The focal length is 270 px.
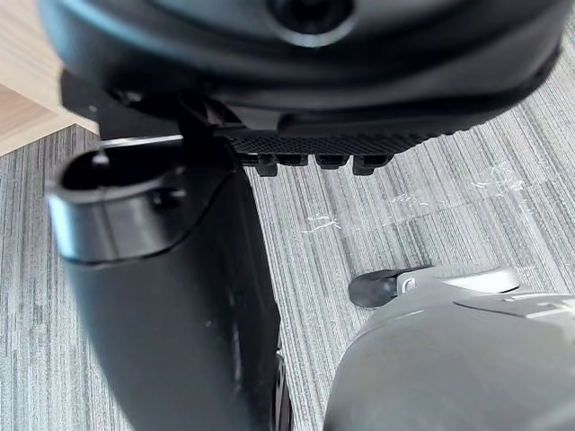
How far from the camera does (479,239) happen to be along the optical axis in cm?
55.8

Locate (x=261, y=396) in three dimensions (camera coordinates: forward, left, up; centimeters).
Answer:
(6.5, 0.7, -4.1)

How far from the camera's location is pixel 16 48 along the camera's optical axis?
0.262 m

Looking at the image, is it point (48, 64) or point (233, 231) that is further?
point (48, 64)

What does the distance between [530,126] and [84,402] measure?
48.73 inches

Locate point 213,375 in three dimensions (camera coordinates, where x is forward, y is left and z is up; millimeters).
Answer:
(58, 17, -33)

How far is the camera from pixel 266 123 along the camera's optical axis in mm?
61

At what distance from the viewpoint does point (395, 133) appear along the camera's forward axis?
7.0 centimetres

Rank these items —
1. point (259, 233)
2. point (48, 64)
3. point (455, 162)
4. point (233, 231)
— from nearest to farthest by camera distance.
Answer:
point (233, 231)
point (259, 233)
point (48, 64)
point (455, 162)

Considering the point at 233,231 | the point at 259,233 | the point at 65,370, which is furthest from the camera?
the point at 65,370

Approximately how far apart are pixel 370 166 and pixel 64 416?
101.7 centimetres

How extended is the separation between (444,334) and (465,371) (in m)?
0.022

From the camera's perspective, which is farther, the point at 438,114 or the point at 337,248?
the point at 337,248

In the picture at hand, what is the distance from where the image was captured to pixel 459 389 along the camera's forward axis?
9.9 cm

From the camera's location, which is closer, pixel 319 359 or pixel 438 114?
pixel 438 114

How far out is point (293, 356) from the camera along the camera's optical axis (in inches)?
24.16

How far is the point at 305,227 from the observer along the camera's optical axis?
654mm

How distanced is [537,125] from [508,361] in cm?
70.8

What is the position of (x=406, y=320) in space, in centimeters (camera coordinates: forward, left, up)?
(10.9, -4.6, -3.9)

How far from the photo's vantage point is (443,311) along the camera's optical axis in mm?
118

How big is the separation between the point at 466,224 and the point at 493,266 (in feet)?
0.310

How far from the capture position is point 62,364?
726mm

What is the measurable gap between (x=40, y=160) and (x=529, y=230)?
1.374 m
